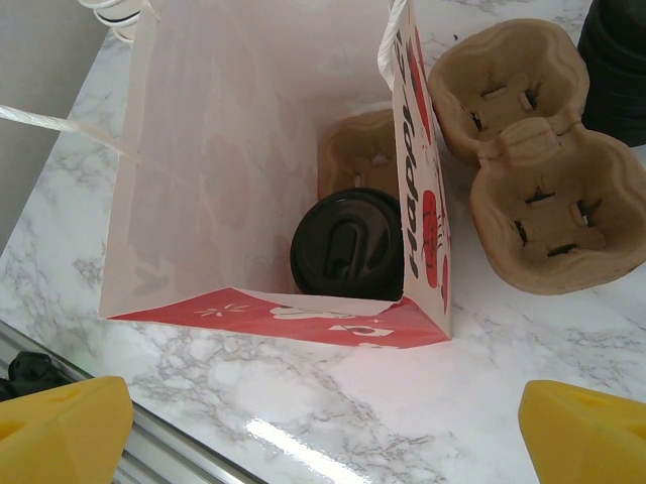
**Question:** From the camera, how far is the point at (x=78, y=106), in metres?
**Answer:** Estimated at 0.634 metres.

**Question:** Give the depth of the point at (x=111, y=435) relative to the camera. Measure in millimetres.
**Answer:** Close to 87 millimetres.

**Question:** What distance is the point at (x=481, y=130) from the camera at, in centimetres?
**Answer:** I'd say 34.4 centimetres.

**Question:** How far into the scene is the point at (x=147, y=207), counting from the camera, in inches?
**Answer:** Looks like 6.6 inches.

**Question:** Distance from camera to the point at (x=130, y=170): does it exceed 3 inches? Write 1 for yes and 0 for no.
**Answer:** 1

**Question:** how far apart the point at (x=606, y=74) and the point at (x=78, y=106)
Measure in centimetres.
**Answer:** Around 70.0 centimetres.

